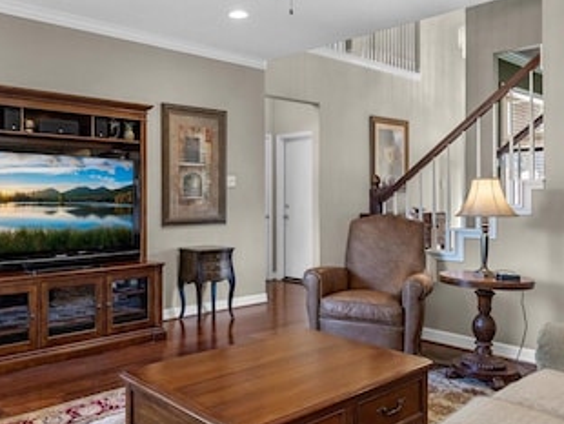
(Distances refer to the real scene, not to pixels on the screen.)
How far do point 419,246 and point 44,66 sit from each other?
325 centimetres

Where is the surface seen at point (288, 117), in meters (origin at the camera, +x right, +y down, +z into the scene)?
(0.05, -1.30, 7.52)

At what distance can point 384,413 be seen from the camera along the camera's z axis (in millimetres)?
2312

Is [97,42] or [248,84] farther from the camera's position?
[248,84]

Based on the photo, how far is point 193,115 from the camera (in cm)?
528

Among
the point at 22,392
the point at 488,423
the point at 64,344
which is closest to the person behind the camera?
the point at 488,423

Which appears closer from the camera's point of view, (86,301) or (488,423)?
(488,423)

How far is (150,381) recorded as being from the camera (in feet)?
7.03

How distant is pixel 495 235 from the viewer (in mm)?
4223

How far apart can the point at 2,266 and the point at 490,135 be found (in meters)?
5.05

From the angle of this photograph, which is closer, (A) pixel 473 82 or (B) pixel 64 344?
(B) pixel 64 344

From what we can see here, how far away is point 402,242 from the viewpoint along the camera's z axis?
4208 mm

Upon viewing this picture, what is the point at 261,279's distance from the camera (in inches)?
239

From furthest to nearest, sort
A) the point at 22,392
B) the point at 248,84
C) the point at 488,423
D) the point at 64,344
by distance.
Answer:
the point at 248,84 > the point at 64,344 > the point at 22,392 > the point at 488,423

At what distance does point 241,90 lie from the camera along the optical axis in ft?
18.9

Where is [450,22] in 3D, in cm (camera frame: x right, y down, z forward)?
(251, -290, 867)

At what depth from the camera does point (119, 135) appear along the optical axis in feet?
14.7

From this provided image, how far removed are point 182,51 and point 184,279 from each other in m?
2.19

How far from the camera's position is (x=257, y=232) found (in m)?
6.01

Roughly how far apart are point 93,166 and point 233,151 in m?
1.79

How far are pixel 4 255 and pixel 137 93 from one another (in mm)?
1917

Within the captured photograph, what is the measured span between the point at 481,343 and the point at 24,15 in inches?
162

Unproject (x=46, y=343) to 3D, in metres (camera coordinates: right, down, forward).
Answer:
(-1.71, 0.94, 3.76)
